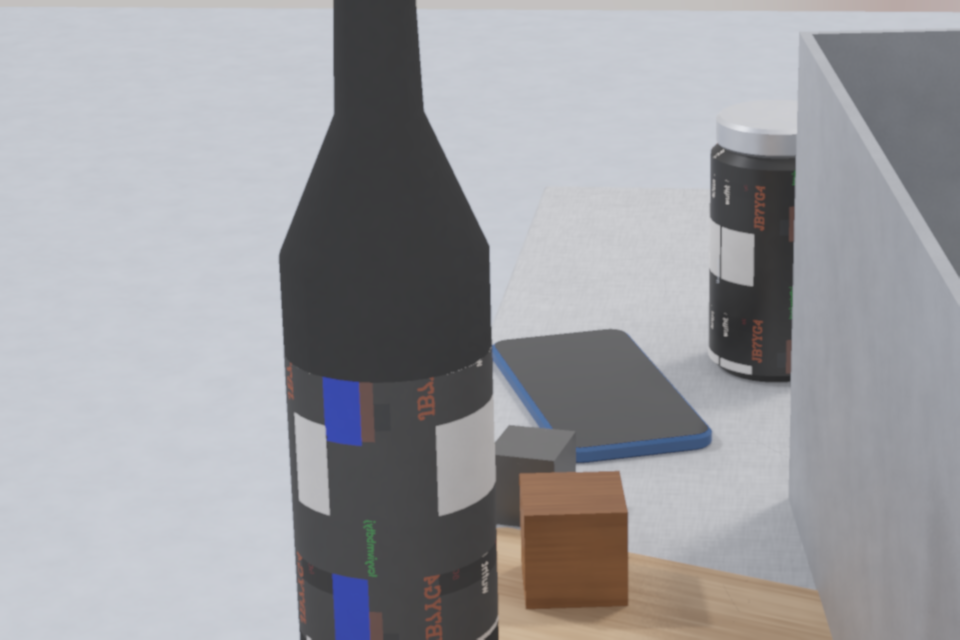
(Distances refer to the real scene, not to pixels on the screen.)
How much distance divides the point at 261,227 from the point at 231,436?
36.34 inches

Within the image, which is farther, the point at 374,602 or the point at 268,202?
the point at 268,202

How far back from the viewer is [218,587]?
2.661 meters

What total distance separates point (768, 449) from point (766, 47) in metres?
4.055

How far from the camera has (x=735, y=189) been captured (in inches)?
46.72

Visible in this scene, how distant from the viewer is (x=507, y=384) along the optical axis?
122.5 cm

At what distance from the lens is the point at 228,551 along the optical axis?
275.0 cm

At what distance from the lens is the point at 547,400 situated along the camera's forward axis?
1.180 m

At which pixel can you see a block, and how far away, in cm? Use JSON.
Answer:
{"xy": [574, 540], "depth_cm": 96.6}

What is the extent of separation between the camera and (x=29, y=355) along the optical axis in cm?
339.1

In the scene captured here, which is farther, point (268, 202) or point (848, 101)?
point (268, 202)

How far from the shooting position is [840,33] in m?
1.002

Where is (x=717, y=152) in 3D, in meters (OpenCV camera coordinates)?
(0.122, -0.086, 1.199)

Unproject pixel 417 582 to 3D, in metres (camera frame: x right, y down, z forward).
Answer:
(-0.023, 0.095, 0.840)

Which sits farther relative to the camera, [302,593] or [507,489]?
[507,489]

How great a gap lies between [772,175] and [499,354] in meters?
0.179

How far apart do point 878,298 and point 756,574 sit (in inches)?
8.94

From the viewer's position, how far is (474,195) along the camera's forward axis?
4099 mm
